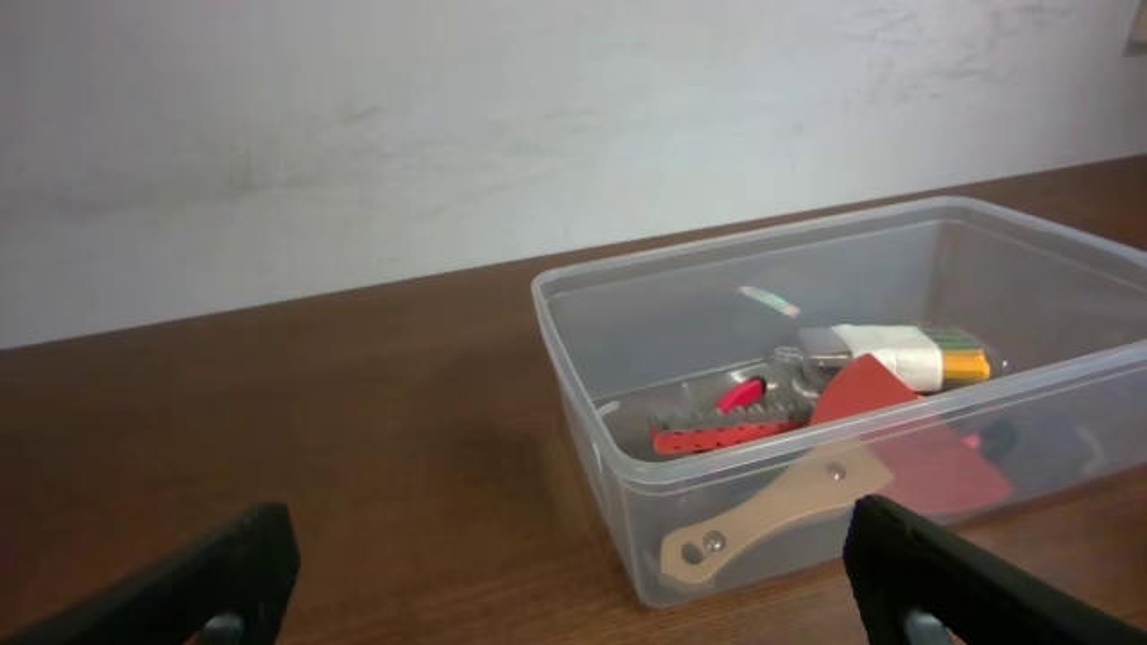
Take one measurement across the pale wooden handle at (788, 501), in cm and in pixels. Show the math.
Physical size ≈ 9.8 cm
Endpoints: (663, 573), (872, 454)
Apparent size = √((872 − 663)² + (573 − 454)²) = 241 px
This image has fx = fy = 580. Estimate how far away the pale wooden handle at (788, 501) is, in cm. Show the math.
Distance = focal length × physical size ÷ apparent size = 580 × 9.8 ÷ 241 = 23.6 cm
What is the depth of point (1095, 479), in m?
0.31
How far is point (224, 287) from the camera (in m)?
0.58
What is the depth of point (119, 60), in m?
0.48
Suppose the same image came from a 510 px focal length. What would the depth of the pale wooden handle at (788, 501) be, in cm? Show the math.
Distance = focal length × physical size ÷ apparent size = 510 × 9.8 ÷ 241 = 20.7 cm
